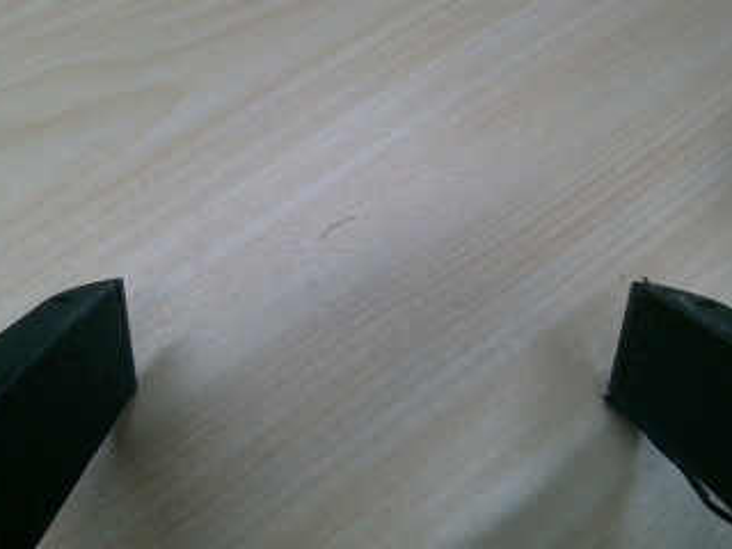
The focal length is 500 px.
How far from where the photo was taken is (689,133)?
5.16 inches

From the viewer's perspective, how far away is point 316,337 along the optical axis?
10.2cm

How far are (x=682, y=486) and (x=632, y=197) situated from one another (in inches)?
2.47

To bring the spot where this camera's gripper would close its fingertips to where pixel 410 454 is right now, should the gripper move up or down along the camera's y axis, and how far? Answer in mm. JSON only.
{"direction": "down", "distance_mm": 27}

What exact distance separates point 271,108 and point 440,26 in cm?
5.7

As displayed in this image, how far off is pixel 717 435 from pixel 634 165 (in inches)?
2.93

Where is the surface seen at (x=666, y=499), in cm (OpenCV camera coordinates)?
(5.4, 4.1, 9.4)

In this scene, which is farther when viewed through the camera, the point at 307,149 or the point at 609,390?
the point at 307,149

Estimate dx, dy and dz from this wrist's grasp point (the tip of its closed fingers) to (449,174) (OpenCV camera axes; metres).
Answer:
(0.019, -0.030, 0.008)

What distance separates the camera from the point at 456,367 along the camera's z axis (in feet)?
0.332

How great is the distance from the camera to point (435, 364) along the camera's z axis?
0.101 m

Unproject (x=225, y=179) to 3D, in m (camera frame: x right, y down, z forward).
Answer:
(-0.034, -0.023, 0.117)

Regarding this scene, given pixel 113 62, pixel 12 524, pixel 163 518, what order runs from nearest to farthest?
1. pixel 12 524
2. pixel 163 518
3. pixel 113 62

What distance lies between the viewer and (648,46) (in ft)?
0.474

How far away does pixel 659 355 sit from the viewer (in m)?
0.080

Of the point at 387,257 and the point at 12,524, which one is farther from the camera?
the point at 387,257

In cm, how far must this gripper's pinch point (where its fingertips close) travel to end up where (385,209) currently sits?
2.2

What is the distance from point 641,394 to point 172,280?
0.091 meters

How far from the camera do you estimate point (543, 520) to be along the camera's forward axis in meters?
0.091

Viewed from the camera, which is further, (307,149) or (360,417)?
(307,149)

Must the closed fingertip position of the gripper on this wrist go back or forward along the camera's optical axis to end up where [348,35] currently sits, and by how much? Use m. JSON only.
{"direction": "forward", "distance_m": 0.028}

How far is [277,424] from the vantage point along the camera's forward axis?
9.4cm

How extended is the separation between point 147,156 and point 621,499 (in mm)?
125

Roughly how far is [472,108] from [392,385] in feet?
0.249

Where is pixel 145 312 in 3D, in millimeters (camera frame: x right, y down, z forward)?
(-47, 8, 101)

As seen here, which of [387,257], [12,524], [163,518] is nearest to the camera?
[12,524]

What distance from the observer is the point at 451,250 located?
0.369 ft
